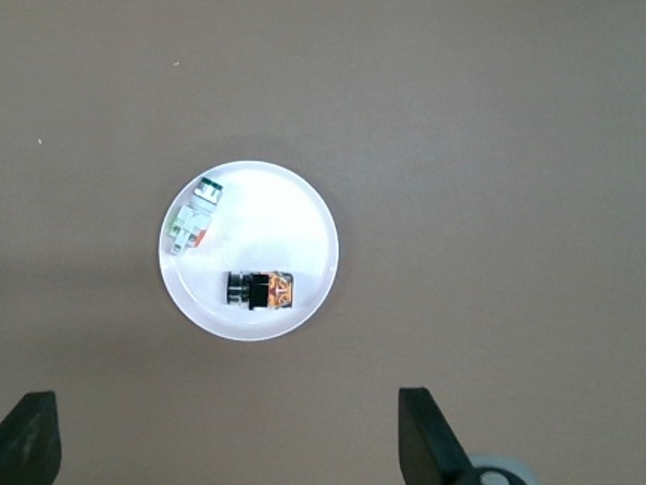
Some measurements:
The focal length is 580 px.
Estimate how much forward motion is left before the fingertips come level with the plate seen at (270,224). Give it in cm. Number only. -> 44.6
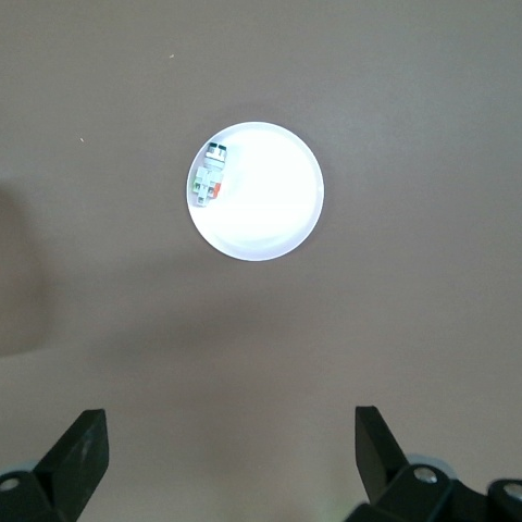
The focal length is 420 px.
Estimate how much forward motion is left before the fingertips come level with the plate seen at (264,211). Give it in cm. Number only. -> 43.2
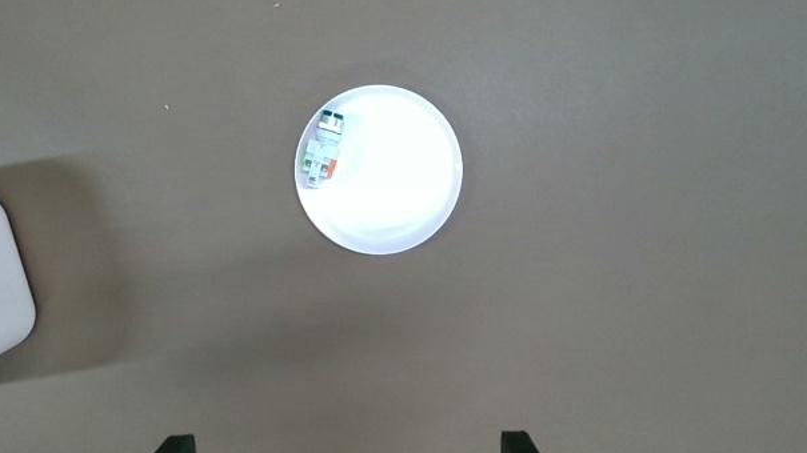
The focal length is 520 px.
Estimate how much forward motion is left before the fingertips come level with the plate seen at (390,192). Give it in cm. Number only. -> 43.4
